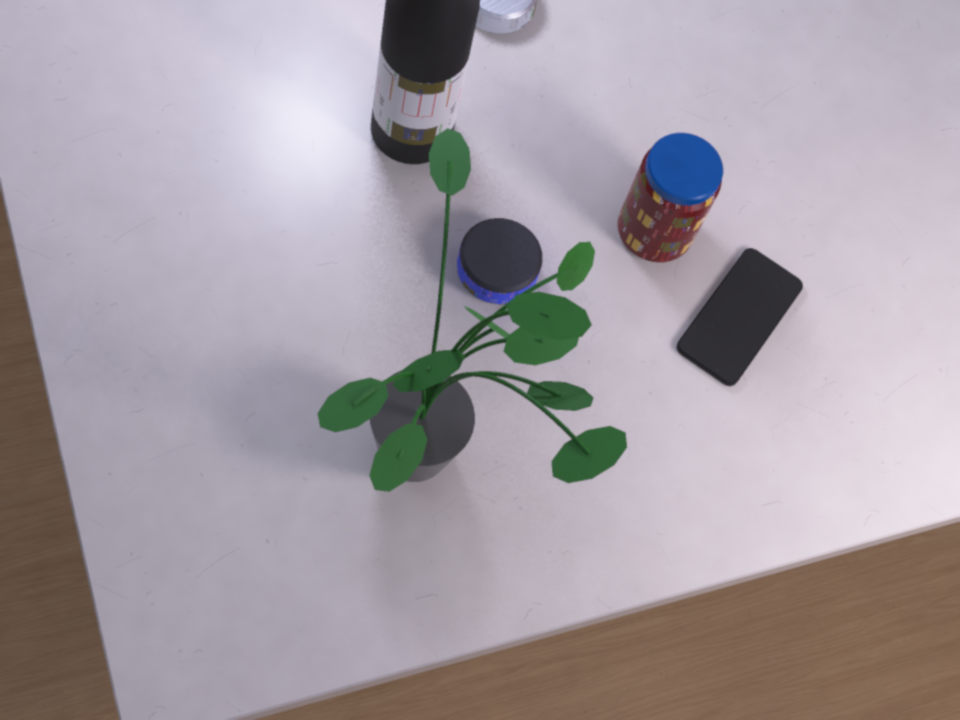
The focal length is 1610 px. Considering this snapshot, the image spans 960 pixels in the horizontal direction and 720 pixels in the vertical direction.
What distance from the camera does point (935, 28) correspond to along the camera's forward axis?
1.85 metres

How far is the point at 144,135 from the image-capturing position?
166.5 centimetres

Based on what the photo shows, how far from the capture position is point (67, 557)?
2099mm

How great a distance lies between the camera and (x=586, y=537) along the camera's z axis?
1553 mm

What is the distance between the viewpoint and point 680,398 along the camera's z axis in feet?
5.33

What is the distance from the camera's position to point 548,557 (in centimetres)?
154.0

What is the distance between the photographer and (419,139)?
164.5 cm

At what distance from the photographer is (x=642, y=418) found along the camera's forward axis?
63.38 inches

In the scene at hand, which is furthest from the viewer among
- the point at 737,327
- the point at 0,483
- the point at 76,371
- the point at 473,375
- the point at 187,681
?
the point at 0,483

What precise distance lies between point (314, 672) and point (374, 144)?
1.843 feet

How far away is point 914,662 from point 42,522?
46.69 inches

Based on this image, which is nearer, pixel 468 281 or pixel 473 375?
pixel 473 375

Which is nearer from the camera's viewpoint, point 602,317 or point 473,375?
point 473,375

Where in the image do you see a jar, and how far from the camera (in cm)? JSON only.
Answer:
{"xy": [670, 197], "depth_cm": 156.2}

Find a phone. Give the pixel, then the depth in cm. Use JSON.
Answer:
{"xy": [739, 317], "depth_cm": 165.9}

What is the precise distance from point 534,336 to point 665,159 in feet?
1.15

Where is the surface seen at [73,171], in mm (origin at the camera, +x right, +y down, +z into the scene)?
(-414, -192, 1638)

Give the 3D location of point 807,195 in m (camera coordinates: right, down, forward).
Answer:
(0.354, -0.178, 1.738)

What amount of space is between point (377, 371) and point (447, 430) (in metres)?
0.14
